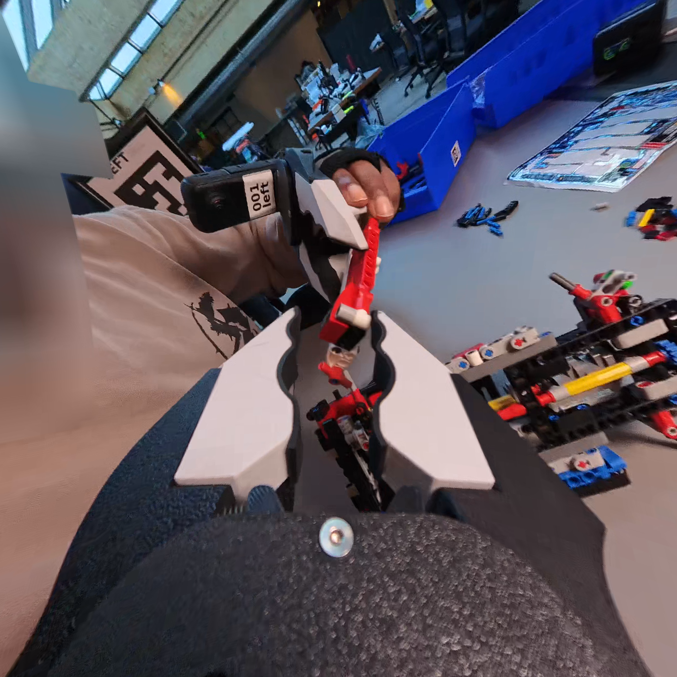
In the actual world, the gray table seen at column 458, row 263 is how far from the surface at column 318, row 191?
roughly 26.8 centimetres

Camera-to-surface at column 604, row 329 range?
roughly 15.6 centimetres

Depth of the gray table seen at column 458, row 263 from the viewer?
roughly 38.6 centimetres

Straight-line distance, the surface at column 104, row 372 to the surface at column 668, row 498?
roughly 40.7 centimetres

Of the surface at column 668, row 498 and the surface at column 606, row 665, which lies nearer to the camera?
the surface at column 606, row 665

